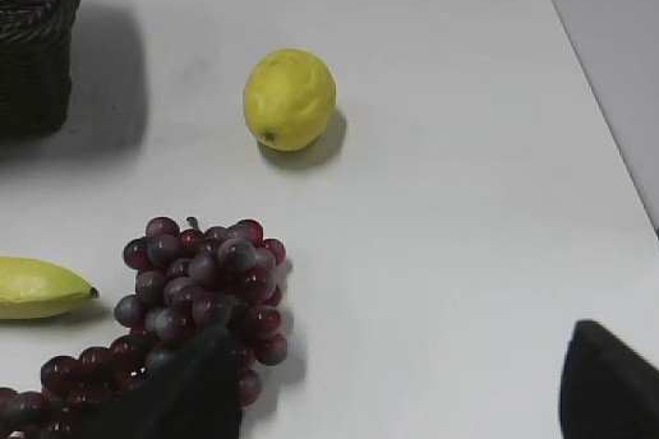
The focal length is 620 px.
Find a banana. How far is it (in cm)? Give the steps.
Pixel: (38, 287)
Opposite edges: (49, 263), (49, 318)
Span in the image = 318 − 263 = 55 px
Physical span ≈ 2.9 cm
Distance = focal length × physical span ÷ span in the image = 620 × 2.9 ÷ 55 = 32.7 cm
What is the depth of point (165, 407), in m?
0.088
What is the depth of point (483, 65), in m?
0.530
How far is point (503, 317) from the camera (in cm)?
38.8
